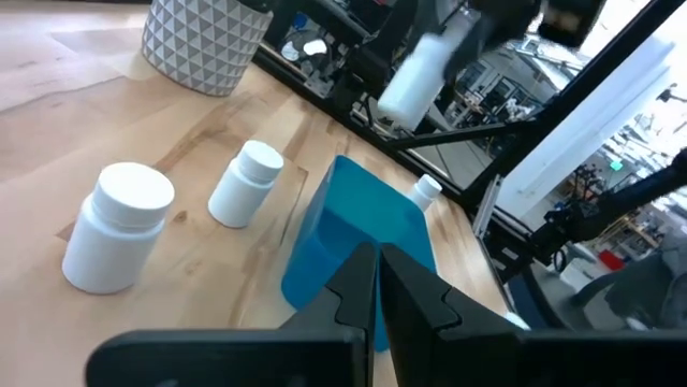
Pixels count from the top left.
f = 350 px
**Would swinging the camera left bring the white cap at (134,189) closer to the middle of the image?**
Yes

**Does a leftward nudge carry the bottle at (120,220) toward the centre or away from the centre of the image?**
Away from the centre

